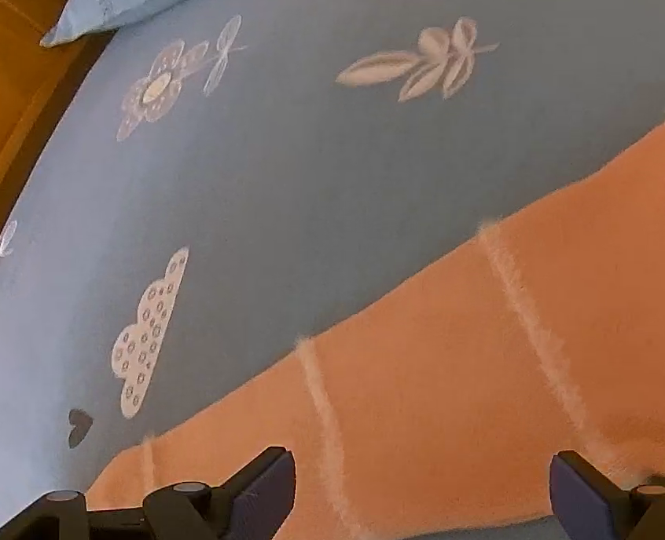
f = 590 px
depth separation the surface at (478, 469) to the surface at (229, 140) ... 265 mm
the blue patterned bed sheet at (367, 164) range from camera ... 371 mm
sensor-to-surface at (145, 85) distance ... 703 mm
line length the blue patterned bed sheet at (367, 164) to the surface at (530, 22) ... 145 mm
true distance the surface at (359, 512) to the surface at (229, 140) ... 344 mm
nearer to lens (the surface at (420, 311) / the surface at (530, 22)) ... the surface at (420, 311)
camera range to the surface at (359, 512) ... 255 mm
